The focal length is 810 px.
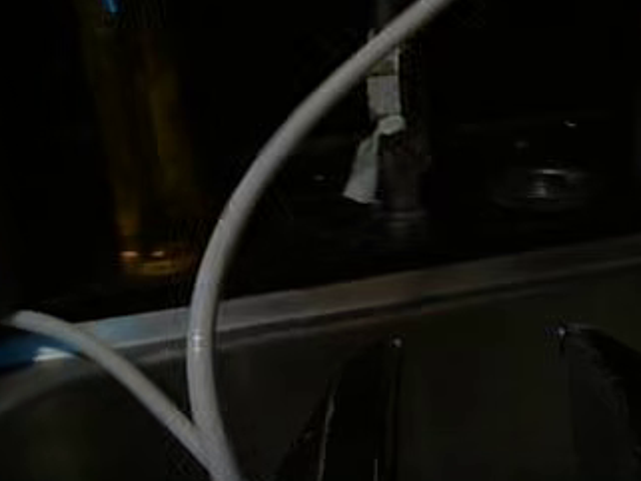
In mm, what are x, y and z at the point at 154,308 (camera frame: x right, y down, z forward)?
(-95, 39, 481)

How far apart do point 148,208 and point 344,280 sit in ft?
0.41

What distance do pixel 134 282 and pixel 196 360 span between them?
0.18 metres

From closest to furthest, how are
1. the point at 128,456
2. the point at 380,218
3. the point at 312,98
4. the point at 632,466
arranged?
the point at 632,466 → the point at 312,98 → the point at 128,456 → the point at 380,218

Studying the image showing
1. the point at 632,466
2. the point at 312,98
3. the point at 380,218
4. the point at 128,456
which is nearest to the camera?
the point at 632,466

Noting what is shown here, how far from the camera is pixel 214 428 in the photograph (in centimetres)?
31.8

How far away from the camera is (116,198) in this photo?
0.49 metres

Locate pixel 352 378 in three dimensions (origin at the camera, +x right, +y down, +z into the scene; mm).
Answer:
(4, 16, 94)

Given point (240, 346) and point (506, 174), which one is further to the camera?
point (506, 174)

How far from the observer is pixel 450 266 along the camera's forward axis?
0.50 m

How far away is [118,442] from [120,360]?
0.145ft

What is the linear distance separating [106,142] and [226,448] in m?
0.23

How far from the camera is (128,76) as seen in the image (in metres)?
0.46

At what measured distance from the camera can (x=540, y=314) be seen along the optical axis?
48.9 centimetres

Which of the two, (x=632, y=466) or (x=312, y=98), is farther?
(x=312, y=98)

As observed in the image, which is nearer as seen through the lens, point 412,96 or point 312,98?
point 312,98

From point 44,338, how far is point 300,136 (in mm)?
197

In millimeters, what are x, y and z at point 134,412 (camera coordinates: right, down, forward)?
(-99, 93, 451)

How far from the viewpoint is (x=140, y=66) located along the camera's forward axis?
0.46m

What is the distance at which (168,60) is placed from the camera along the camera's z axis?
47.1 cm

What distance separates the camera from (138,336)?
0.47 metres

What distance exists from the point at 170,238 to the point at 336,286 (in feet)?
0.34

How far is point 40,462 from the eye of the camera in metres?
0.43
